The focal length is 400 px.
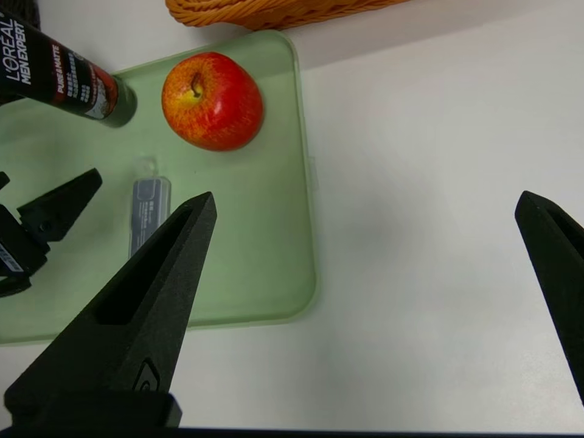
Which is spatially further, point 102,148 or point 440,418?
point 102,148

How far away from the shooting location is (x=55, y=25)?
1.630 feet

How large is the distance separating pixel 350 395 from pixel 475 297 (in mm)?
126

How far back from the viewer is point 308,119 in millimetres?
361

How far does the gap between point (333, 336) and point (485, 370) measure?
0.390 ft

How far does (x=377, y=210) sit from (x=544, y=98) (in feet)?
0.519

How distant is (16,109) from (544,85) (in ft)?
1.804

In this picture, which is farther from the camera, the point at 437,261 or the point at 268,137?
the point at 268,137

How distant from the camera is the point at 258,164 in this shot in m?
0.370

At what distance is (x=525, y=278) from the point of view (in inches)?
10.95

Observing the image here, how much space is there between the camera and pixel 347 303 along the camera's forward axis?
323mm

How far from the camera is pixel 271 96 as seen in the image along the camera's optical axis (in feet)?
1.236

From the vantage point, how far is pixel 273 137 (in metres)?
0.369

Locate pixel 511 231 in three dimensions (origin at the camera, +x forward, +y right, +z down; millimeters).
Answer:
(287, 169, 10)

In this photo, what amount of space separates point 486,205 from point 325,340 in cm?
16.9

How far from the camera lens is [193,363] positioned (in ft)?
1.197

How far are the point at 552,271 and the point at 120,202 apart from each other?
0.406 meters

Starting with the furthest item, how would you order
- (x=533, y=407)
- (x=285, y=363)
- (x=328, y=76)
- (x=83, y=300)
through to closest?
(x=83, y=300)
(x=328, y=76)
(x=285, y=363)
(x=533, y=407)

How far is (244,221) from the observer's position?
36.7 centimetres

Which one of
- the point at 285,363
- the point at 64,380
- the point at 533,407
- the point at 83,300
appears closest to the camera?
the point at 64,380

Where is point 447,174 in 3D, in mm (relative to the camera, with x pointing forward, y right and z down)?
(310, 127, -36)

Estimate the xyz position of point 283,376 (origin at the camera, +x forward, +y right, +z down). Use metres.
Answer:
(0.333, -0.007, 0.133)
